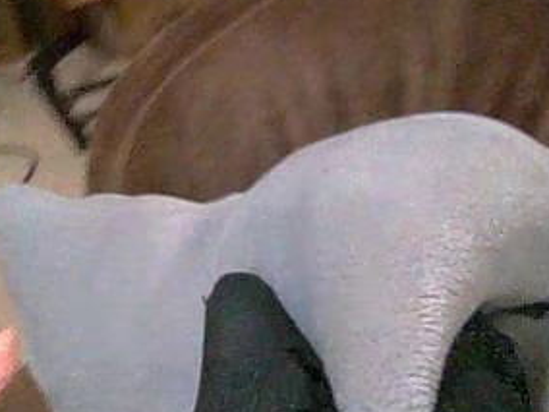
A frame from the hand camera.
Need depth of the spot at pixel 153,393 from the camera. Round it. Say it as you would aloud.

four inches

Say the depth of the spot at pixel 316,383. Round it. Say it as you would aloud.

three inches

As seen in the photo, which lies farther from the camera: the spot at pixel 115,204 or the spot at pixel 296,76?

the spot at pixel 296,76

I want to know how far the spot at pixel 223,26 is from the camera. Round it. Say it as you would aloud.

twenty-six inches

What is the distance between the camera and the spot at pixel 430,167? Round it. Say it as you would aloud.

three inches

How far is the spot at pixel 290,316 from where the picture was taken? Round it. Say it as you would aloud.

three inches

